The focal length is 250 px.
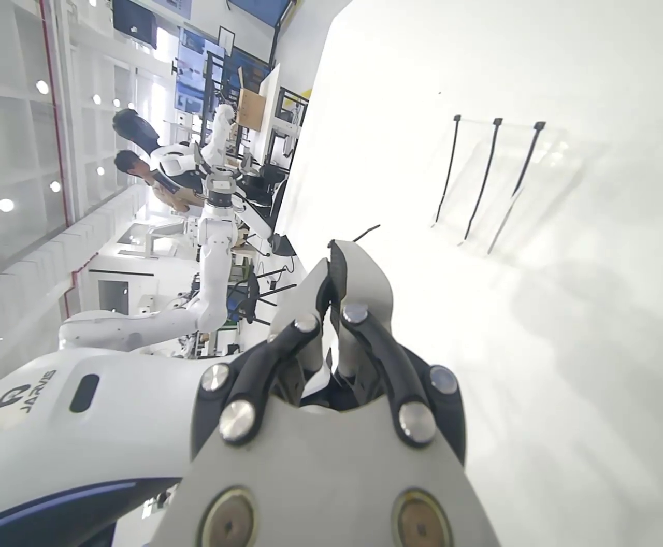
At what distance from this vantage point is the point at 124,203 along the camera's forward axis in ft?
15.977

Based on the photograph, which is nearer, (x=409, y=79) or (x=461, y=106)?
(x=461, y=106)

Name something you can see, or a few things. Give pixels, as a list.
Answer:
- zip tie (366, 232)

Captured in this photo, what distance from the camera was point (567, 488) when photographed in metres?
0.148

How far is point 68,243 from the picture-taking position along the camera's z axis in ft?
12.645

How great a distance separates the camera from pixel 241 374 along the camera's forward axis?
69 millimetres

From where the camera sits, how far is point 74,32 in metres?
3.619

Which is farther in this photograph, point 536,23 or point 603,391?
point 536,23

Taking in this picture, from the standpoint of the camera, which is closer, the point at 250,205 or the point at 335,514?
the point at 335,514

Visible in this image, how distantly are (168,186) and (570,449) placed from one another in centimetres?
235.2

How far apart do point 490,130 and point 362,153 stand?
0.222 meters

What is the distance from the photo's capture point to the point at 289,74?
11.160 feet

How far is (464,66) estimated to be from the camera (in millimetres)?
253

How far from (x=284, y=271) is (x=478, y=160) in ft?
9.214

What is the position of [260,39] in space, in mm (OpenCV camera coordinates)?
(-1411, -4116, 4305)

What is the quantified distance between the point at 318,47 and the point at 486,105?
3086 mm

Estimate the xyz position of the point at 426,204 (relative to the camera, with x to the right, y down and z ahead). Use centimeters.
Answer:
(10.8, -6.7, 27.7)

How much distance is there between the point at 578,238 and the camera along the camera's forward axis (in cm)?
16.2
